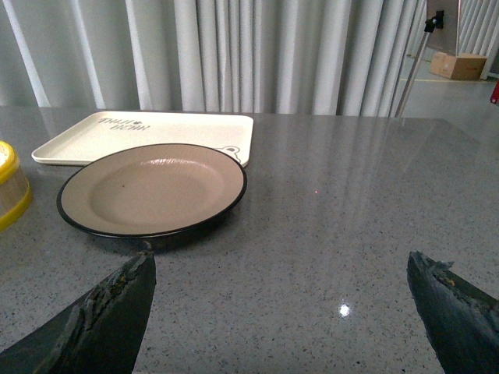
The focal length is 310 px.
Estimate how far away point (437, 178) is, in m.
0.511
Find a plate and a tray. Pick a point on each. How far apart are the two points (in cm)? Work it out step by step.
Plate: at (158, 190), depth ≈ 42.2 cm
Tray: at (106, 132), depth ≈ 66.1 cm
Difference in the image plane ≈ 22.1 cm
Depth difference = 66.1 − 42.2 = 23.9 cm
Straight-line distance = √(difference in the image plane² + depth difference²) = √(22.1² + 23.9²) = 32.6 cm
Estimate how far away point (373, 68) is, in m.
0.751
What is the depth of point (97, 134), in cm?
65.6
